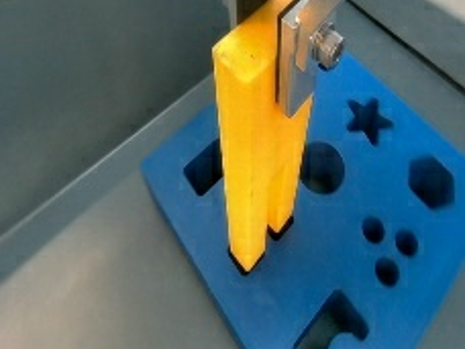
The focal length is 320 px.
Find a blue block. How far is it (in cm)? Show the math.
Position in the image: (388, 215)
Endpoints: (216, 300), (459, 155)
Size in pixels = sqrt((459 - 216)^2 + (300 - 155)^2) = 283 px
Real size ≈ 23.6 cm
Distance from the camera = focal length * real size / size in pixels = 320 * 23.6 / 283 = 26.7 cm
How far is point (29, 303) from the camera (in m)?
0.278
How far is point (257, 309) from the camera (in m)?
0.230
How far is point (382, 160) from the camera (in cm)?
28.7
